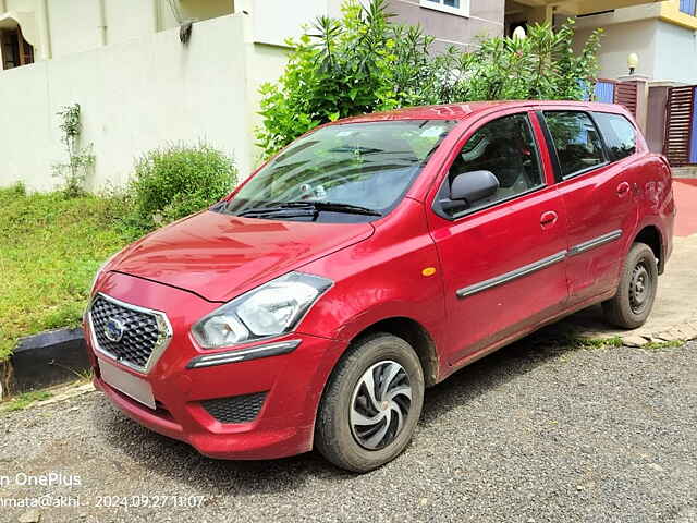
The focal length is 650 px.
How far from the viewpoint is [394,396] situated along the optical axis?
10.4 ft

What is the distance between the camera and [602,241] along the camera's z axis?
4395 mm

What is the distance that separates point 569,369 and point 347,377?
2068mm

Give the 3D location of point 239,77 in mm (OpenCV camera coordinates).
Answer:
(-1344, -2253, 7926)

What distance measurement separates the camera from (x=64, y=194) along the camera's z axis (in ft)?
35.8

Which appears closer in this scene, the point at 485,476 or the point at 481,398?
the point at 485,476

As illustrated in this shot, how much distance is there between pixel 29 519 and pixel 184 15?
959 centimetres

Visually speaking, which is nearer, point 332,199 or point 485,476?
point 485,476

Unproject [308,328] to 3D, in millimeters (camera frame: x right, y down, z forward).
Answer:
(-171, 288, 2777)

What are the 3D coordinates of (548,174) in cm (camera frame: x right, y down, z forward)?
(128, -55, 413)

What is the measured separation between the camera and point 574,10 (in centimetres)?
1641

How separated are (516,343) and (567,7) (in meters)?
13.8

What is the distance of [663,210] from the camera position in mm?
5094

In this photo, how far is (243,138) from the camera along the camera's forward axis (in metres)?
8.02

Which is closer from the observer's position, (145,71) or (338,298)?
(338,298)

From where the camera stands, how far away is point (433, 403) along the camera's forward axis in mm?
3895

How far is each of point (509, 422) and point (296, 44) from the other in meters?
5.75

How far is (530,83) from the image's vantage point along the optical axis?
23.8 ft

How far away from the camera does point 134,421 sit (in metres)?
3.41

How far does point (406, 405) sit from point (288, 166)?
5.97 feet

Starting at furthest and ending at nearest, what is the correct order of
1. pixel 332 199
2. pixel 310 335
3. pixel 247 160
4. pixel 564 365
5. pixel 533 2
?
1. pixel 533 2
2. pixel 247 160
3. pixel 564 365
4. pixel 332 199
5. pixel 310 335

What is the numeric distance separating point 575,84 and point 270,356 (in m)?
6.19

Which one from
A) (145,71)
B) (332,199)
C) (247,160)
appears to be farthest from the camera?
(145,71)
